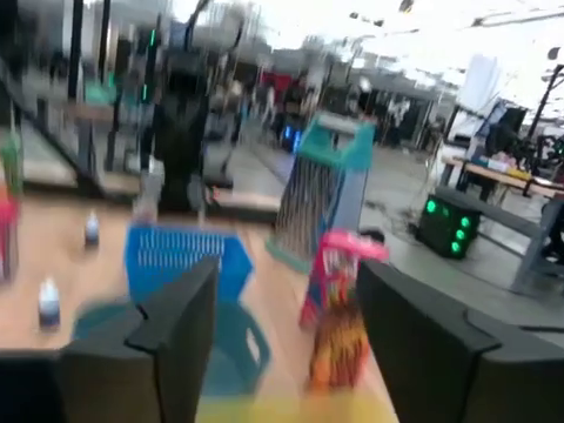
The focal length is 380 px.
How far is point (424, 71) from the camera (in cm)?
455.1
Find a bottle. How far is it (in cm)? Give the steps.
Location: (49, 313)
Edges: (49, 279), (49, 328)
Apparent size = 328 − 279 = 49 px
Real size ≈ 4.8 cm
Depth = focal length × real size ÷ apparent size = 380 × 4.8 ÷ 49 = 37.2 cm
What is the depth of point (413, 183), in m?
4.875
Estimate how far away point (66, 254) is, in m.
0.514
